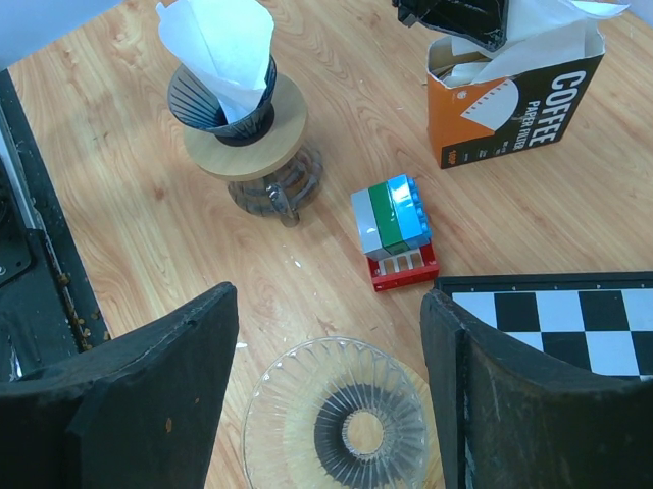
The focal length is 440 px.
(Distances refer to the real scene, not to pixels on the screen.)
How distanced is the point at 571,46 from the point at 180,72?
32.5cm

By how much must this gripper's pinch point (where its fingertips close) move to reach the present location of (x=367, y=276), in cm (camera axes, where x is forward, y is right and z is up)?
(30.0, 4.2, -1.6)

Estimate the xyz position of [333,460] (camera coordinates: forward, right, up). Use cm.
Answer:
(26.0, 0.4, -12.9)

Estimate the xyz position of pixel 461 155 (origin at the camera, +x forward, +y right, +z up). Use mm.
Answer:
(453, 142, 94)

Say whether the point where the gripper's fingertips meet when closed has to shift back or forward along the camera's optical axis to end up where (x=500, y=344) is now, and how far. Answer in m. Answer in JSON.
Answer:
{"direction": "back", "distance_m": 0.059}

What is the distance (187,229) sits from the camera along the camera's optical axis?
50.9 centimetres

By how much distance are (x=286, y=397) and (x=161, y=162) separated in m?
0.395

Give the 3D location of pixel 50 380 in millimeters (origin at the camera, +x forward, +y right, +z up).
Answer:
(70, -43, -21)

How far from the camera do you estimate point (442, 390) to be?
11.1cm

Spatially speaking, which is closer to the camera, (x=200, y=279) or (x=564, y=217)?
(x=564, y=217)

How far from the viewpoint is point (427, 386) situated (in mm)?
269

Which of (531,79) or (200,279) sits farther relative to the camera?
(200,279)

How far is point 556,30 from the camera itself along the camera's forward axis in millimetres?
321

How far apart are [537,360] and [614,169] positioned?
1.482 feet

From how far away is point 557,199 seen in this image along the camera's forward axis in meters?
0.439

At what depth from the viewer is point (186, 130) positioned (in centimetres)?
41.7

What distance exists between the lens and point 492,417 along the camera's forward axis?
2.87 inches

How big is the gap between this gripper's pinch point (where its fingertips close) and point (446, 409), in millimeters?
57

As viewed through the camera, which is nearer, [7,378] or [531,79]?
[531,79]

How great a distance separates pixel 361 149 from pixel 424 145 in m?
0.072

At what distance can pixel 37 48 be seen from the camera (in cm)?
72.9

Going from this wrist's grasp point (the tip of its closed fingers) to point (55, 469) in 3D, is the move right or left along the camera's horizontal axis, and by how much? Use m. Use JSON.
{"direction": "left", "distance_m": 0.039}

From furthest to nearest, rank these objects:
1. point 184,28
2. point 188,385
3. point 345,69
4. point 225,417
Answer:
point 345,69
point 225,417
point 184,28
point 188,385

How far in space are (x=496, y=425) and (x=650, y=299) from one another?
37.8 cm

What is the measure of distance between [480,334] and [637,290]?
1.158 ft

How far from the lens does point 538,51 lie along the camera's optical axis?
1.090ft

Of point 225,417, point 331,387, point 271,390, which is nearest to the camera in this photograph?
point 271,390
